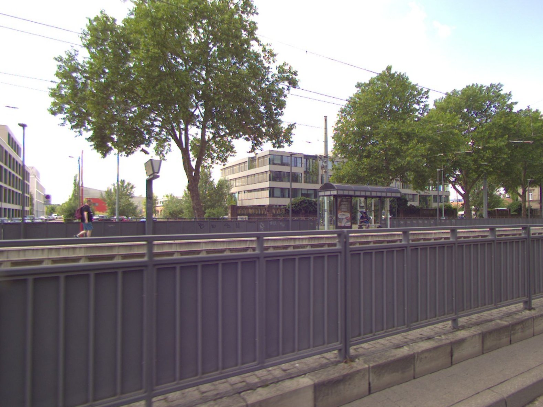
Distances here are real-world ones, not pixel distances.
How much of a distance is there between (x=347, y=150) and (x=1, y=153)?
6145 centimetres

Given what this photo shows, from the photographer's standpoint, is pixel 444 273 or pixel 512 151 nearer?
pixel 444 273

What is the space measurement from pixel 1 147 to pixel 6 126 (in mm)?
20406

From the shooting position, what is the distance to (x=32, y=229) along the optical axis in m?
13.9

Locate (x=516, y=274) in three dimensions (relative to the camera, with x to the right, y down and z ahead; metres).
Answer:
(2.86, 0.79, 3.94)

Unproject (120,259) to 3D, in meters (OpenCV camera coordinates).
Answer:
(-5.17, 1.84, 11.62)

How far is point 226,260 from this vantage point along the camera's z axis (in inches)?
495

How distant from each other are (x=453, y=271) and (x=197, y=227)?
15.1 metres

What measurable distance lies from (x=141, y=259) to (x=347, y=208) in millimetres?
14379

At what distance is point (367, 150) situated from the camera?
118 feet

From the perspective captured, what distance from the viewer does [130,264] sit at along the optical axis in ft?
35.9

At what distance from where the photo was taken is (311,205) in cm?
4358

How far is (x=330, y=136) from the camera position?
38260mm

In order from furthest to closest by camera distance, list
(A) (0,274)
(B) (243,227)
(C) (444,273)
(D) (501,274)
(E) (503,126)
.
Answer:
(E) (503,126), (B) (243,227), (A) (0,274), (D) (501,274), (C) (444,273)

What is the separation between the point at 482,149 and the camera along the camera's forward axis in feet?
135

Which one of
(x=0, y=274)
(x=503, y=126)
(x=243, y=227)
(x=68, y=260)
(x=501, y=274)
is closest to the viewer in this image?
(x=501, y=274)

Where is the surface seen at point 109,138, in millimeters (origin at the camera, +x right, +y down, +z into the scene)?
(-10305, -3997, 21579)

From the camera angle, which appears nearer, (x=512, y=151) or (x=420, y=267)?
(x=420, y=267)

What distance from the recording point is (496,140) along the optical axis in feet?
129

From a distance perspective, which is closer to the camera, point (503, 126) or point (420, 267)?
point (420, 267)

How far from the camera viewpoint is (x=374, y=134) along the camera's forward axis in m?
33.2

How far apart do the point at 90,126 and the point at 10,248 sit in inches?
688

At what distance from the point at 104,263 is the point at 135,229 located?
15.3 ft
